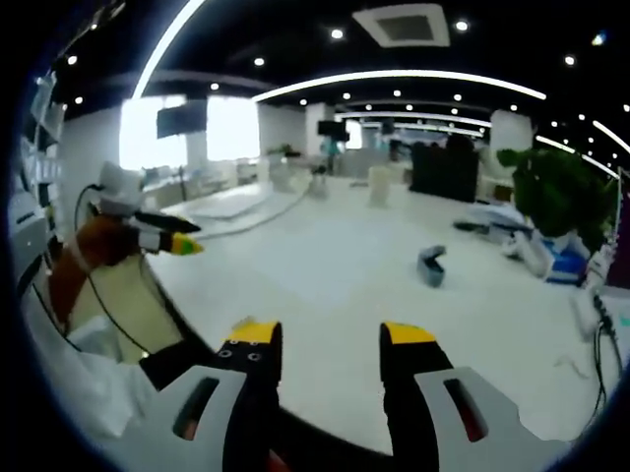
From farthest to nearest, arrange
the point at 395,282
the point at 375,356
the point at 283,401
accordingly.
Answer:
the point at 395,282 > the point at 375,356 > the point at 283,401

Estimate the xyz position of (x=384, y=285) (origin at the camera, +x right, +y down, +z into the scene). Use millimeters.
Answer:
(81, 82, 285)

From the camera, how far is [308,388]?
0.14 m

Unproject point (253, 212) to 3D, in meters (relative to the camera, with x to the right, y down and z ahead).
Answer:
(-0.230, -0.049, 0.618)

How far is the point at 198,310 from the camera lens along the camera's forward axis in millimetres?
222

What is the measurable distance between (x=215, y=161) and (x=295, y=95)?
128.25 inches

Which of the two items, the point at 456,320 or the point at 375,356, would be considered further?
the point at 456,320

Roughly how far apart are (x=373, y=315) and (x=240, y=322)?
0.16m

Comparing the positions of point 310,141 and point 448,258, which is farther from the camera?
point 310,141

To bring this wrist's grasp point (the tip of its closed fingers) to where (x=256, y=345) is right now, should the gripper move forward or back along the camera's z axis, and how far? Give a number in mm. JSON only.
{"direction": "back", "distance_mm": 48}

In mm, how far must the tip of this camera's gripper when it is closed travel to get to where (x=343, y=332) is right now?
98

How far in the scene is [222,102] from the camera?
13.264 ft

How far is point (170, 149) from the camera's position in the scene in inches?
128.88

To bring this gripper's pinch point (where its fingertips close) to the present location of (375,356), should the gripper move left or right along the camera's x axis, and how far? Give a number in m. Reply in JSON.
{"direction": "right", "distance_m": 0.035}

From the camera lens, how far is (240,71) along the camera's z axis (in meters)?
3.40

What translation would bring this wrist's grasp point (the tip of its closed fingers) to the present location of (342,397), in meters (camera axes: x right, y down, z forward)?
(0.001, 0.087, 0.005)

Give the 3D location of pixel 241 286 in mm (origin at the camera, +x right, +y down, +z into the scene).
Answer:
(-126, 84, 278)

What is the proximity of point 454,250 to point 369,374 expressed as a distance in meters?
0.33

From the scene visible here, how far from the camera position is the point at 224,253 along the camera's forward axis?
0.37 metres

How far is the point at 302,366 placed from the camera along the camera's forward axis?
165mm

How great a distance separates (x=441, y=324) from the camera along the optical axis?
203mm

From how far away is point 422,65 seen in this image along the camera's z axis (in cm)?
280.8

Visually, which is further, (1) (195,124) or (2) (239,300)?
(1) (195,124)

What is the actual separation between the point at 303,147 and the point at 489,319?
23.028 feet

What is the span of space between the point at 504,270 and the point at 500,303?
116 millimetres

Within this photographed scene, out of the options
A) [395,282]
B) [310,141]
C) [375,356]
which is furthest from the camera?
[310,141]

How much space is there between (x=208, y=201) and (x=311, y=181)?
0.47 m
